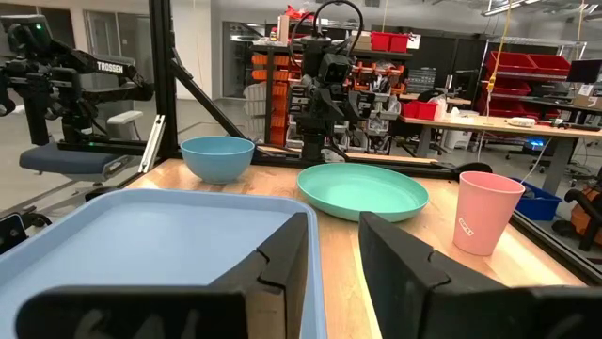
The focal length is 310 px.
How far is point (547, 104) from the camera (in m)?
2.823
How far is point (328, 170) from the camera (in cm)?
67.6
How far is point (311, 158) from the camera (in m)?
0.743
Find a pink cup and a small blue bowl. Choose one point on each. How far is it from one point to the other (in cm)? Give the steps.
Pink cup: pixel (490, 194), depth ≈ 40.1 cm
Small blue bowl: pixel (216, 165), depth ≈ 57.9 cm
Offset in the image plane ≈ 41.4 cm
Depth offset = 57.9 - 40.1 = 17.8 cm
Straight-line distance = √(offset in the image plane² + depth offset²) = √(41.4² + 17.8²) = 45.1 cm
